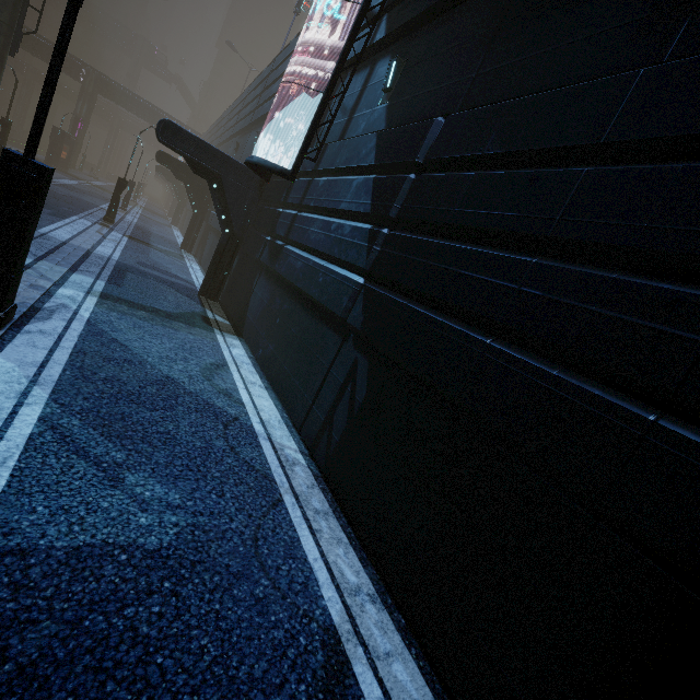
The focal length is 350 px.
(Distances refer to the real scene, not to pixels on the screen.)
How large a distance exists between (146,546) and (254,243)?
33.7 feet

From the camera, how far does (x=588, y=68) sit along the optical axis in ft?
12.8

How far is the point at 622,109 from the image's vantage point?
3244mm

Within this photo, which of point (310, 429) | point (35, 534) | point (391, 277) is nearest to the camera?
point (35, 534)

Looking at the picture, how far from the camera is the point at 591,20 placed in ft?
13.3

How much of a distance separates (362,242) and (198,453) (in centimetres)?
431

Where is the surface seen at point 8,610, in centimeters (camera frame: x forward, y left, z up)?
(234, 229, -175)

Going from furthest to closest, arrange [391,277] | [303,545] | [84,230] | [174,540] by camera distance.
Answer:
[84,230] > [391,277] > [303,545] > [174,540]

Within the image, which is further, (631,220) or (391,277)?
(391,277)

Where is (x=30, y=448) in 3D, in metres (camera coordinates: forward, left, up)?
(3.58, 3.28, -1.01)

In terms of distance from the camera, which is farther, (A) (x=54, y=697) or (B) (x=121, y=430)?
(B) (x=121, y=430)

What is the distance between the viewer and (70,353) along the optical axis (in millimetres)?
5547

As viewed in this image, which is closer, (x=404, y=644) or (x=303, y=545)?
(x=404, y=644)

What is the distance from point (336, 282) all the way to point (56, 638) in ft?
18.3

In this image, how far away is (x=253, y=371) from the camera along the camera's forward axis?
8547 millimetres

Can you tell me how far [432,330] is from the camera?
14.2 feet

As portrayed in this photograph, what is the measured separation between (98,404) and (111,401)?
0.17 metres

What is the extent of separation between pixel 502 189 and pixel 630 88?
1.30 m

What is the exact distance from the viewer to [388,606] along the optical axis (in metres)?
3.84

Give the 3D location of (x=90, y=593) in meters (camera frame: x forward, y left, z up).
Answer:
(2.65, 1.97, -1.85)

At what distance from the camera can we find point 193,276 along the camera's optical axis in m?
16.3

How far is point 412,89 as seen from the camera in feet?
22.4

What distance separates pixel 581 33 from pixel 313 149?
7.08 metres
